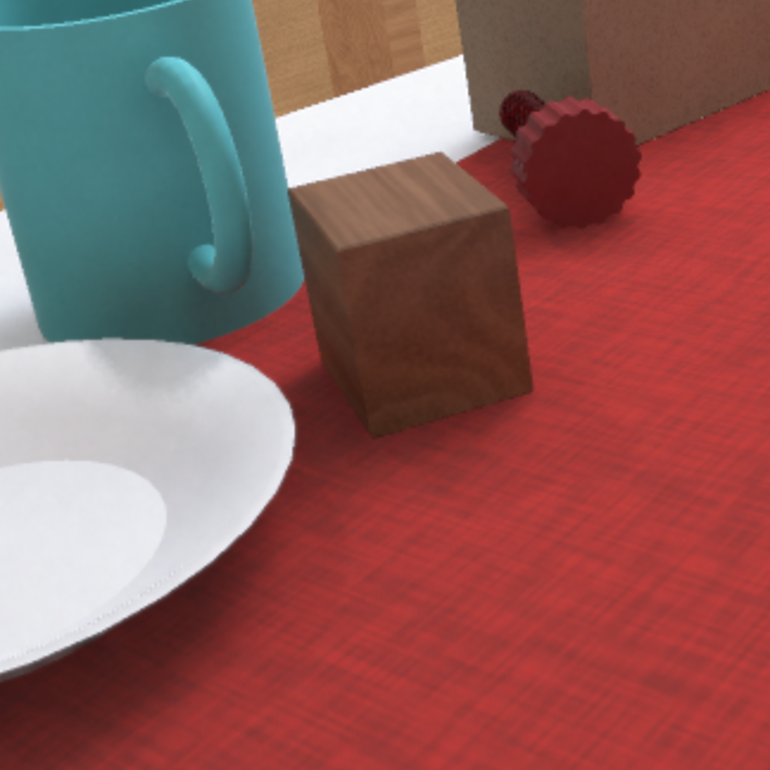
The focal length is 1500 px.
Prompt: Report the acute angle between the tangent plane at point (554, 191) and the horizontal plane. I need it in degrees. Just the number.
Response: 90

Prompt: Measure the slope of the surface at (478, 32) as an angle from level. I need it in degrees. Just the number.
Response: 90

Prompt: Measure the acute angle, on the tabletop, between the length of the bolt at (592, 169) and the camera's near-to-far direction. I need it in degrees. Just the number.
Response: 7

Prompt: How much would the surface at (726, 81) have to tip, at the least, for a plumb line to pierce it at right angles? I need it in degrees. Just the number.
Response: 90

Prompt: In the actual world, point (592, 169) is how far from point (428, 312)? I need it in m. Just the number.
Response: 0.123

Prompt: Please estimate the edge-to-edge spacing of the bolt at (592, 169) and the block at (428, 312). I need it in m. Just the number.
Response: 0.056

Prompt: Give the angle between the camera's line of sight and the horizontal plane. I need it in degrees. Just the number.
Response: 27

